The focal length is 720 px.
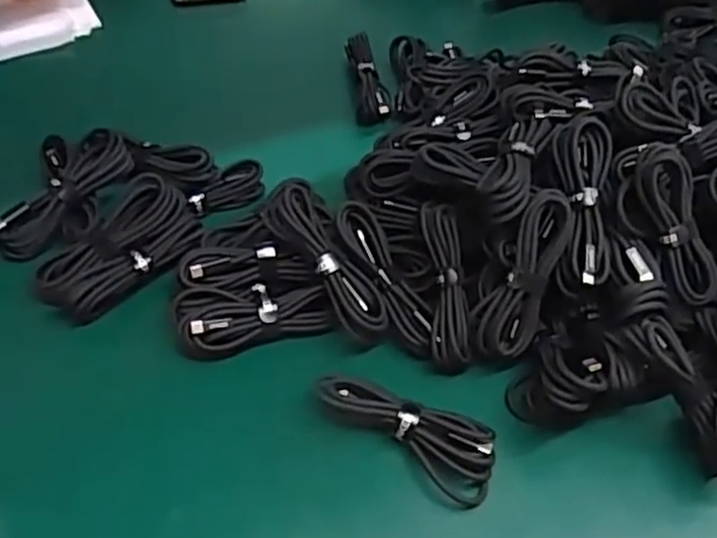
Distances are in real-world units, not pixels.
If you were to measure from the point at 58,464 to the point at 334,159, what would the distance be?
32.4cm

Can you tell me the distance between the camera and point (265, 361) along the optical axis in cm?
45.3

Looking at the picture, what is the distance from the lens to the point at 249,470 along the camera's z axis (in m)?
0.41

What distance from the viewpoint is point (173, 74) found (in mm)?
714

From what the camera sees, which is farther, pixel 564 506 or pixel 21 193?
pixel 21 193

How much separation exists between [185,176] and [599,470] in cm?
34.8

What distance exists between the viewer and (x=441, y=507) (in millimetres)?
416

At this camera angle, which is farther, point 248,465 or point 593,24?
point 593,24

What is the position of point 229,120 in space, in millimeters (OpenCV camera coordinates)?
(-131, -151, 728)

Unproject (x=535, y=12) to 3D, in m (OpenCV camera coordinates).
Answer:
(0.192, -0.279, 0.780)

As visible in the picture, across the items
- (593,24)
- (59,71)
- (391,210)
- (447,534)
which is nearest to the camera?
(447,534)

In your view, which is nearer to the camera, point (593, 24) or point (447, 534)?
point (447, 534)

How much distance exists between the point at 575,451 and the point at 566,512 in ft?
0.13

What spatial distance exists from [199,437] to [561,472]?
8.57 inches

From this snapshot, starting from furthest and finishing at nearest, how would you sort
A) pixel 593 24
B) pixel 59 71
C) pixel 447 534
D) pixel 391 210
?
pixel 593 24
pixel 59 71
pixel 391 210
pixel 447 534

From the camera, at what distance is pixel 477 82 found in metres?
0.56

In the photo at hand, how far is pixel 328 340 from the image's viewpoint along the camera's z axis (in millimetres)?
468

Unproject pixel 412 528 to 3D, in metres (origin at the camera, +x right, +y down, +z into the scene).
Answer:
(0.031, 0.148, 0.409)

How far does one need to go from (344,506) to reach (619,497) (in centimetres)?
16.2

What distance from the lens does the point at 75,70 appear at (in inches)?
26.19

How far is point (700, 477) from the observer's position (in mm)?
431

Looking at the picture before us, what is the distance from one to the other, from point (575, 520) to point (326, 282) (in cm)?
20.4

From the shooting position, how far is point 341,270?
1.503 ft
